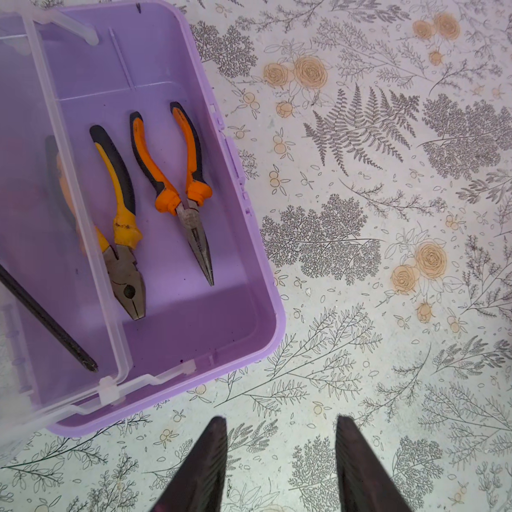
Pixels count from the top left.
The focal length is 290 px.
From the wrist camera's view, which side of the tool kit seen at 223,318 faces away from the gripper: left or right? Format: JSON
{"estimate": "left"}
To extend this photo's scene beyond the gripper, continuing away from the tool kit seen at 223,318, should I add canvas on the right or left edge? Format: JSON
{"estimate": "right"}
